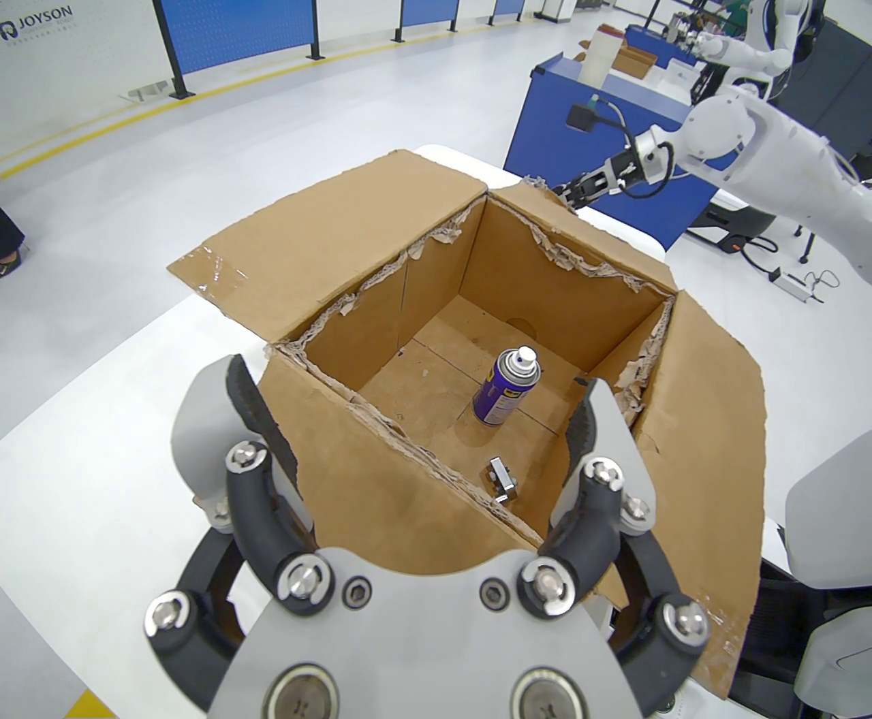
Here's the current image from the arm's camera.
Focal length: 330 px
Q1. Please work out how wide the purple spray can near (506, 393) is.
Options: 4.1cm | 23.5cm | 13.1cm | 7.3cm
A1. 4.1cm

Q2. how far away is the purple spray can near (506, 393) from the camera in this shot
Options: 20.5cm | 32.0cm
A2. 32.0cm

